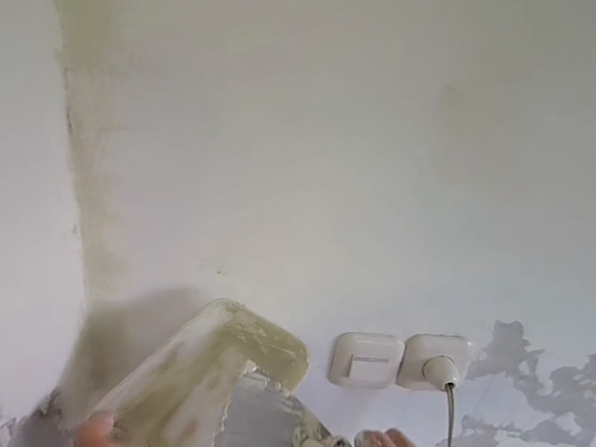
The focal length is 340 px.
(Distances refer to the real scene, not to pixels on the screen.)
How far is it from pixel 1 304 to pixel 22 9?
22.4 centimetres

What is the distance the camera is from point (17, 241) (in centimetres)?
23.9

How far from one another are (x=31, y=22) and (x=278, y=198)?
0.902 feet

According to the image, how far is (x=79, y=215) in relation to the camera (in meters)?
0.318

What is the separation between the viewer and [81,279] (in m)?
0.338

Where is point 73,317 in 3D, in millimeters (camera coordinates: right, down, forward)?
(-235, 98, 331)

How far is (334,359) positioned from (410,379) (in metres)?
0.100

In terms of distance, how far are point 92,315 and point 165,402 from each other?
0.124m

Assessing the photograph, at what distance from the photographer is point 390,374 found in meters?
0.430

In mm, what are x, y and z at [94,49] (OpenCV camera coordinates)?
(-176, -150, 275)

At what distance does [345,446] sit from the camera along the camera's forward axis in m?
0.284

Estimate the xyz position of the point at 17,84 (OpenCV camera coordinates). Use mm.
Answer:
(-212, -105, 236)

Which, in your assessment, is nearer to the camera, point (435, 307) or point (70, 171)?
point (70, 171)

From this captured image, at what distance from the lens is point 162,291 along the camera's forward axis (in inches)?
14.31

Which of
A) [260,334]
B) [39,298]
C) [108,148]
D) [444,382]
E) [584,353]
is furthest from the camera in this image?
[584,353]

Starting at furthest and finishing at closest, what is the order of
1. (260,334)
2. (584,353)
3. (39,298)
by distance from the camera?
(584,353)
(260,334)
(39,298)

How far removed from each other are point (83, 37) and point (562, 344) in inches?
24.47

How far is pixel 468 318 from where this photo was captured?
16.95 inches

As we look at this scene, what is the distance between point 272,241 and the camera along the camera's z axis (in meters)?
0.420

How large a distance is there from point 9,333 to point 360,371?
14.07 inches

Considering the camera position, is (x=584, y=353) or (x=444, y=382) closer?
(x=444, y=382)

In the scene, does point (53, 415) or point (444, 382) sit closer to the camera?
point (53, 415)

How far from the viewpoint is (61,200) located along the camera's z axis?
28.8cm
